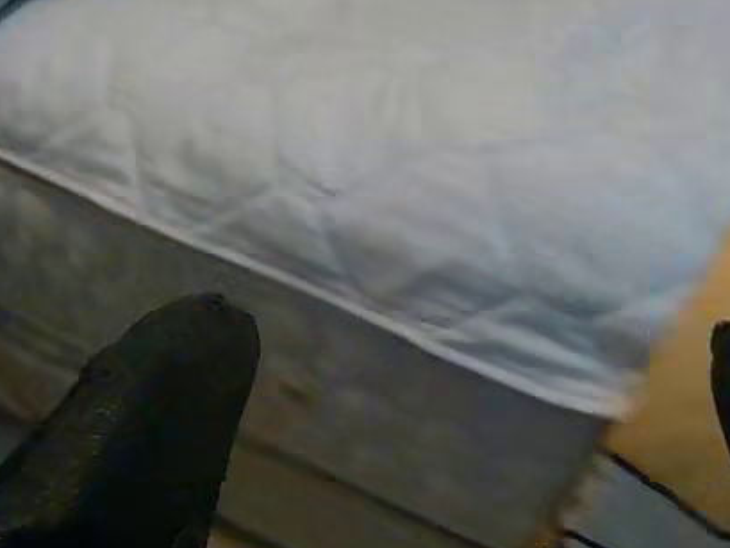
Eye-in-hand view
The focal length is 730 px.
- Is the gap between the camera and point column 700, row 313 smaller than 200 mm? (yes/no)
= no
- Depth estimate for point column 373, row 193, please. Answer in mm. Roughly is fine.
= 461
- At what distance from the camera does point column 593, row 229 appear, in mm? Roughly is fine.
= 397
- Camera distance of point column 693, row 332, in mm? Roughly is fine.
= 358
